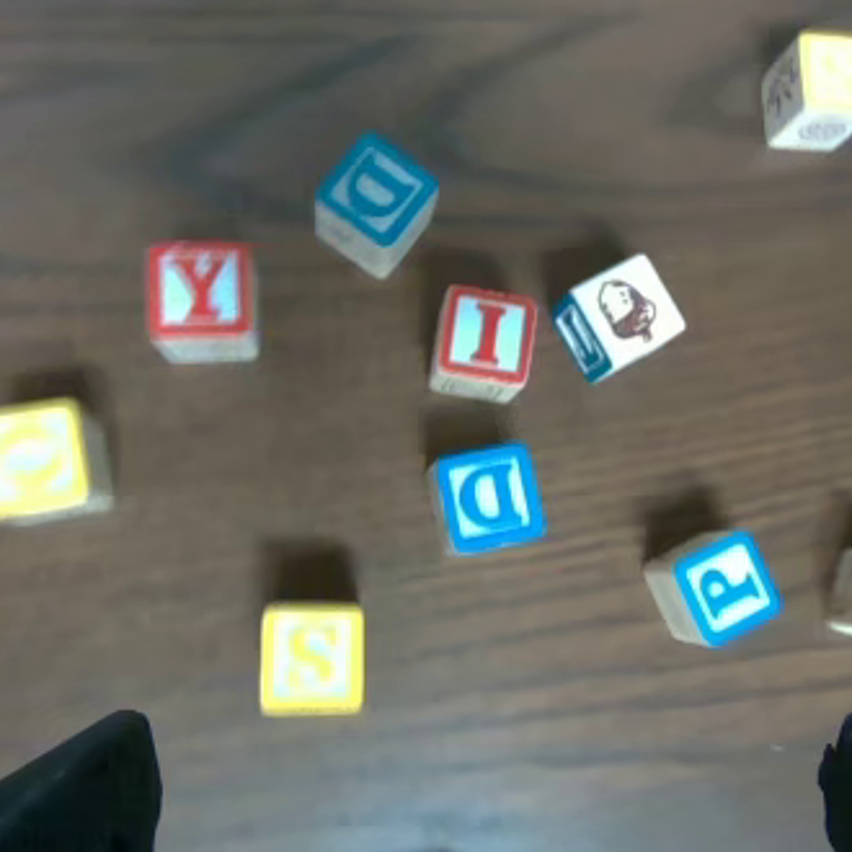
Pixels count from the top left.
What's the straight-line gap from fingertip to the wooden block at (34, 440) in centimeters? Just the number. 20.1
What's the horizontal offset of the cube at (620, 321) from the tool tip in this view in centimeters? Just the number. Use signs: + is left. -4.5
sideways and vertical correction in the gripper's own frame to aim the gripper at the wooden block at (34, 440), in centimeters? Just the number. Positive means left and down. (13.1, 2.8)
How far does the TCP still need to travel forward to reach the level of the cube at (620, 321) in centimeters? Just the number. 20.1
